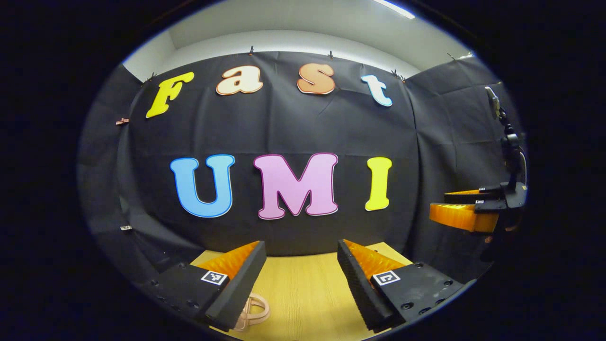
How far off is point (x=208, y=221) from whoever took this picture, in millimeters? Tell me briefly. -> From the viewpoint of this photo, point (x=208, y=221) is 605 mm away.
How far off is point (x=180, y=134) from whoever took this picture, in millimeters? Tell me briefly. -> From the viewpoint of this photo, point (x=180, y=134) is 551 mm away.
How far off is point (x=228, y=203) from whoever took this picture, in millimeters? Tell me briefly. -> From the viewpoint of this photo, point (x=228, y=203) is 601 mm away.
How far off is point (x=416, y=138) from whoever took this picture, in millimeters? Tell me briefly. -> From the viewpoint of this photo, point (x=416, y=138) is 774 mm away.
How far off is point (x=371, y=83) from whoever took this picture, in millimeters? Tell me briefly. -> From the viewpoint of this photo, point (x=371, y=83) is 733 mm away.
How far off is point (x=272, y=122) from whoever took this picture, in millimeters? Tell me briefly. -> From the viewpoint of this photo, point (x=272, y=122) is 633 mm away.
